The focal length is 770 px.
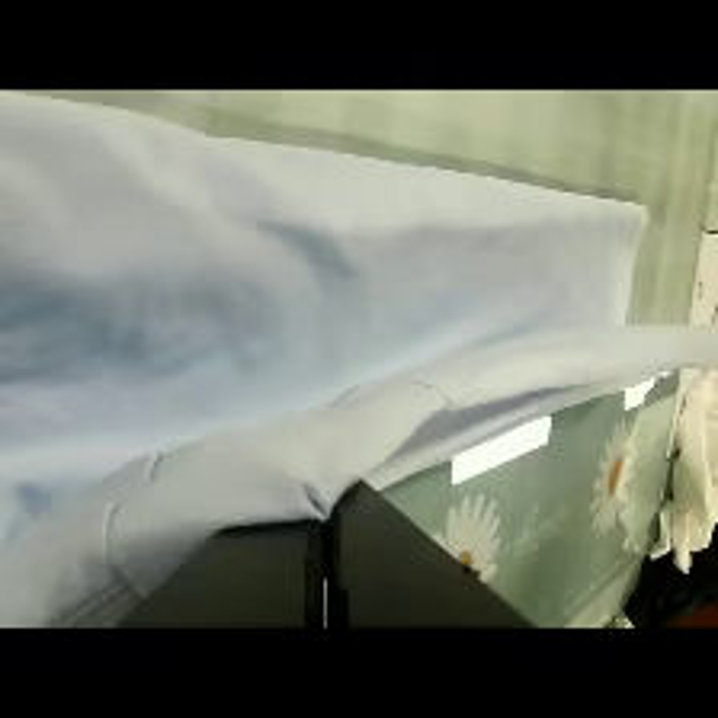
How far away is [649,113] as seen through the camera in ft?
2.102

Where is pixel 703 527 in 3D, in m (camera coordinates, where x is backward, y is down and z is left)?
(-0.939, 0.190, -0.450)

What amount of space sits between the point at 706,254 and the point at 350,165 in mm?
630

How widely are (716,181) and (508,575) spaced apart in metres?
0.508

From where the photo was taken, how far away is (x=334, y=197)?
13.41 inches

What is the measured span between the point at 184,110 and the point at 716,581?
3.022 feet

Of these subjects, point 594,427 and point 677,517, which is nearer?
point 594,427

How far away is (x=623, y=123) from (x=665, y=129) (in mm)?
100

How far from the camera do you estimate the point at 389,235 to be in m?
0.373

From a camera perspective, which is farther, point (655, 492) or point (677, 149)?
point (655, 492)

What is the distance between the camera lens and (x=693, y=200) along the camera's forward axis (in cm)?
77.8

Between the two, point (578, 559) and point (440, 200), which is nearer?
point (440, 200)

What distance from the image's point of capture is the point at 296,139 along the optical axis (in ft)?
1.085

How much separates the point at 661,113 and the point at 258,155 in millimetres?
492

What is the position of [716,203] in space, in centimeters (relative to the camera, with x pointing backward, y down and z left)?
(-82.8, -18.1, -41.0)

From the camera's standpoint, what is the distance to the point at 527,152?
19.49 inches

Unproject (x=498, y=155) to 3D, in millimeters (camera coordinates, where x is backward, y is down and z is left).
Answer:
(-467, -131, -99)

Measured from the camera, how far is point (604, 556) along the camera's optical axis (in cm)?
77.1

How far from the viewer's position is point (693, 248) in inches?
31.90

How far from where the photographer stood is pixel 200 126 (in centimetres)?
29.1

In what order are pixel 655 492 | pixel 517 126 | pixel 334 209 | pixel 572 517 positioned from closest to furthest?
1. pixel 334 209
2. pixel 517 126
3. pixel 572 517
4. pixel 655 492

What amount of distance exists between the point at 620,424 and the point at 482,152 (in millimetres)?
383

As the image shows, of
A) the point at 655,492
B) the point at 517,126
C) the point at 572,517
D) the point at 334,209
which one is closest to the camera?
the point at 334,209
